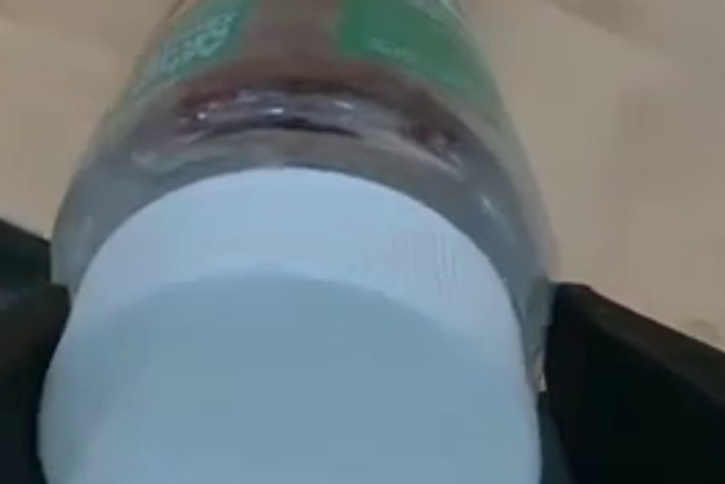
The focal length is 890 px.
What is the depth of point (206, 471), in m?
0.084
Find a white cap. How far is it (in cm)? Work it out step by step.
Position in the image: (291, 430)
Edge pixels: (45, 403), (532, 403)
Span in pixels = 532 - 45 = 487 px
Actual span ≈ 4.6 cm
Distance from the camera = focal length * actual span / span in pixels = 890 * 4.6 / 487 = 8.4 cm
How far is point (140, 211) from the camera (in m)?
0.089
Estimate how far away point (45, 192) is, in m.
0.214
